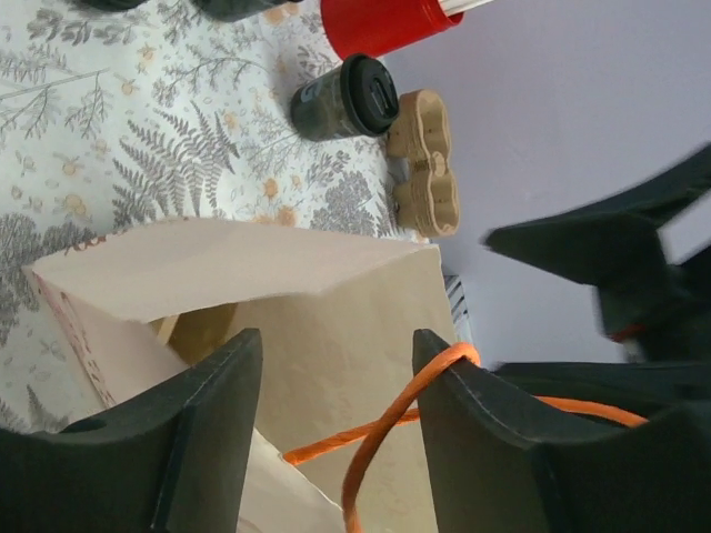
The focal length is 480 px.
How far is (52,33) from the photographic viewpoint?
34.3 cm

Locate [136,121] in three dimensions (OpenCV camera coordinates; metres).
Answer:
(-0.183, -0.121, 0.393)

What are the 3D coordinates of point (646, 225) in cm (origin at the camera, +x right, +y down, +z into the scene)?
(15.4, -2.2, 25.5)

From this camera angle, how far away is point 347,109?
0.494 meters

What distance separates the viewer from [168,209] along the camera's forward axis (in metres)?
0.412

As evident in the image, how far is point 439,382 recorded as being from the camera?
0.367 ft

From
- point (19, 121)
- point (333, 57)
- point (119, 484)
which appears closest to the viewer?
point (119, 484)

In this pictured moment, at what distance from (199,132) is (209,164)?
31mm

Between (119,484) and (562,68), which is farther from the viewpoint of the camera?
(562,68)

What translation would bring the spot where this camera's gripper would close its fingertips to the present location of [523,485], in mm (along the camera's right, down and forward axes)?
(27, 7, -89)

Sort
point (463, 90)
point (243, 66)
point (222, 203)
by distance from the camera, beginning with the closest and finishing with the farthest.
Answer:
point (222, 203)
point (243, 66)
point (463, 90)

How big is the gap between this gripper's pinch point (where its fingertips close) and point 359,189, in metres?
0.534

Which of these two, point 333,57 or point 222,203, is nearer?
point 222,203

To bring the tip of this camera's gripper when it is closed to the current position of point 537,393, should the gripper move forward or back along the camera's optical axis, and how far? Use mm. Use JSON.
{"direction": "forward", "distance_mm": 62}

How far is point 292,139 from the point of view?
21.86 inches

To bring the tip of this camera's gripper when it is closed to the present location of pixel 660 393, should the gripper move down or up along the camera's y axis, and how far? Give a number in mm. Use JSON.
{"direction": "down", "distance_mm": 30}

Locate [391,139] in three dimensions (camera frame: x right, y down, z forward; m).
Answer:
(0.054, -0.193, 0.728)

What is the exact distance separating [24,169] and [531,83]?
680 millimetres

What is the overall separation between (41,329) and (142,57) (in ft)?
0.784

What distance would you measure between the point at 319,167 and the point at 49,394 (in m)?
0.383

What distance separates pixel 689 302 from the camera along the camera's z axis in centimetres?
24.0

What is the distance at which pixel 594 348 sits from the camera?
2.819 feet

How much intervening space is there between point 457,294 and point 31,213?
73.5cm

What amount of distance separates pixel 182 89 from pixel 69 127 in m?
0.118

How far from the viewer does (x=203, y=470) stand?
8.8 cm

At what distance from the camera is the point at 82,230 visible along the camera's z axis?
0.350 meters

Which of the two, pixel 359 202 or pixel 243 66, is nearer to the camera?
pixel 243 66
